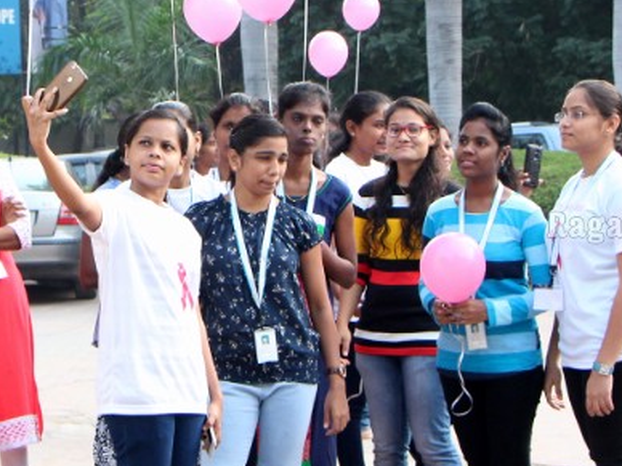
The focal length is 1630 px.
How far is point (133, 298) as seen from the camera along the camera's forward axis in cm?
479

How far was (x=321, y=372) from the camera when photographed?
571 centimetres

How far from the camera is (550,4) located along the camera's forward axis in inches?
1100

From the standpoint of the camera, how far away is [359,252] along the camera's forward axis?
20.1ft

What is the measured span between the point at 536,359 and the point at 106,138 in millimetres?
37020

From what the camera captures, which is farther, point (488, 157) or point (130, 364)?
point (488, 157)

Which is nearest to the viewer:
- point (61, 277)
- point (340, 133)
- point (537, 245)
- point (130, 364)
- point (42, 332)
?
point (130, 364)

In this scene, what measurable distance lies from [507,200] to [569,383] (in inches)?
27.1

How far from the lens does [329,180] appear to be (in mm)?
5880

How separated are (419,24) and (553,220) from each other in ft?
75.1

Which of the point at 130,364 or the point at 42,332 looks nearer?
the point at 130,364

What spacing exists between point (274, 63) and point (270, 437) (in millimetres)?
14485

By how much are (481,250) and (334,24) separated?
24.2m

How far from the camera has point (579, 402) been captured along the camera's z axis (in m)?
5.41

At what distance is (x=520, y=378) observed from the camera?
555 cm

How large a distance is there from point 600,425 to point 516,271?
0.60 m

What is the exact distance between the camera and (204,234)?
5195 mm

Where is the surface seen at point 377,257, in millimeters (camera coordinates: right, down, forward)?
(242, 88, 6053)

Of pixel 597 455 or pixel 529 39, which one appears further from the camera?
pixel 529 39

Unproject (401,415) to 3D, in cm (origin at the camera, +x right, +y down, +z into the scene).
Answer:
(33, 67, 603)

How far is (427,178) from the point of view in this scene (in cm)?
600

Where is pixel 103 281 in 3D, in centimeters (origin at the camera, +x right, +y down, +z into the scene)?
(-62, 14, 484)

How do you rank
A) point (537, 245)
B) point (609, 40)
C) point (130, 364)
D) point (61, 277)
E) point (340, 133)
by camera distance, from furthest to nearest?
1. point (609, 40)
2. point (61, 277)
3. point (340, 133)
4. point (537, 245)
5. point (130, 364)
